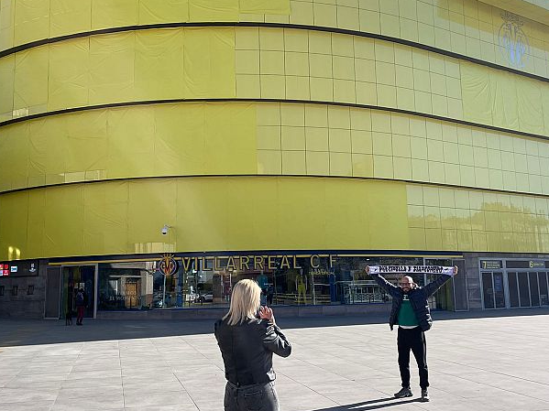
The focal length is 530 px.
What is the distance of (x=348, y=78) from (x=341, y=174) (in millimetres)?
5723

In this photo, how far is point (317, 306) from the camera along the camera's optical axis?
2963 cm

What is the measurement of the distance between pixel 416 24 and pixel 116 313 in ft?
81.4

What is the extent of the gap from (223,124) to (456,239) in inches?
653

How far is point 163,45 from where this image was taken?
98.3 feet

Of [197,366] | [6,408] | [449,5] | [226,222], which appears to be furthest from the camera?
[449,5]

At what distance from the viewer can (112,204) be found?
97.0 ft

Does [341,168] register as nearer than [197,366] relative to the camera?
No

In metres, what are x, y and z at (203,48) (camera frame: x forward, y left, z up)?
(29.84, 3.99, 8.80)

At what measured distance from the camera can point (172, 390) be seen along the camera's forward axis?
955cm

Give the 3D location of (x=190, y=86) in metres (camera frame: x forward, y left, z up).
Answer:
(29.47, 4.65, 6.57)

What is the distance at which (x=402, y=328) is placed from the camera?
873 cm

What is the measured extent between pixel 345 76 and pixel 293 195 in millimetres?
7698

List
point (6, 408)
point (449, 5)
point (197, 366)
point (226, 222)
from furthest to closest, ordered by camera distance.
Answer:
point (449, 5)
point (226, 222)
point (197, 366)
point (6, 408)

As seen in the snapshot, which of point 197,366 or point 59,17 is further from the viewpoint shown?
point 59,17

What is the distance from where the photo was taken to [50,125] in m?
31.1

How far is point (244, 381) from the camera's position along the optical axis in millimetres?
4001

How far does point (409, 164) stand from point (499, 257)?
32.4 ft

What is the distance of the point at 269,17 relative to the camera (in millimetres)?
30262

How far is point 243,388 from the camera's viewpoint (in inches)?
157

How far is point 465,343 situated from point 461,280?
62.2 ft

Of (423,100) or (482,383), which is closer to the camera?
(482,383)

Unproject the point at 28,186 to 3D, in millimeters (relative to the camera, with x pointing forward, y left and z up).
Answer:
(31324, 14354, 1121)
